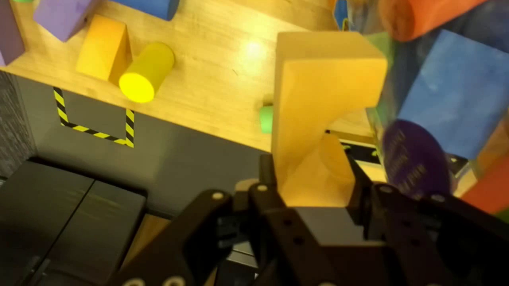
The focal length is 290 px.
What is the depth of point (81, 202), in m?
1.91
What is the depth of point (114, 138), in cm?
177.0
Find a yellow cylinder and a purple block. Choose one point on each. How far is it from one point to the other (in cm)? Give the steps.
Yellow cylinder: at (142, 78), depth ≈ 31.0 cm
Purple block: at (61, 15), depth ≈ 30.4 cm
Offset across the image ≈ 10.4 cm
Depth offset = 31.0 − 30.4 = 0.6 cm
Straight-line distance = √(offset across the image² + depth offset²) = √(10.4² + 0.6²) = 10.4 cm
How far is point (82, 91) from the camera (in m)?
0.42
